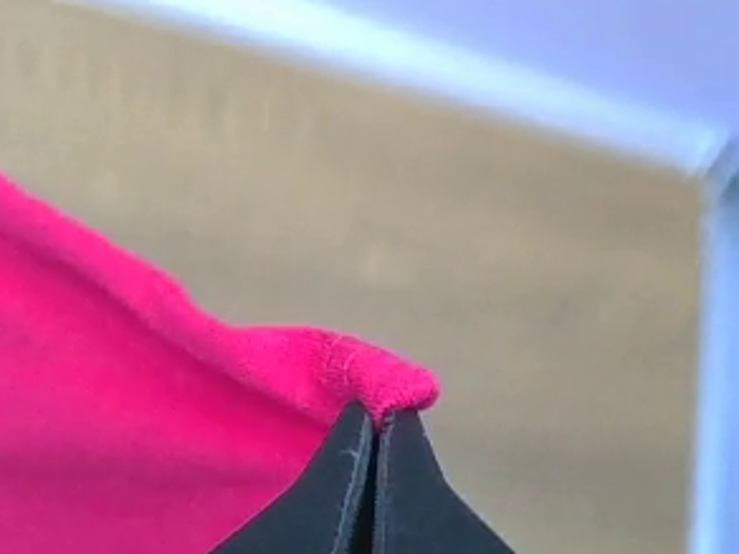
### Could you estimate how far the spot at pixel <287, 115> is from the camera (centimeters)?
61.1 centimeters

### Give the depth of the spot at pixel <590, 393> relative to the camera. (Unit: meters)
0.562 meters

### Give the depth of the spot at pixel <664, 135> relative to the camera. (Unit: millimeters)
653 millimeters

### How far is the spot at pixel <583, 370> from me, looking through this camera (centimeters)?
56.8 centimeters

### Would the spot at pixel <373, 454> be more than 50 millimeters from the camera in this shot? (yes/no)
yes

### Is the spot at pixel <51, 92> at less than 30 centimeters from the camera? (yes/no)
no

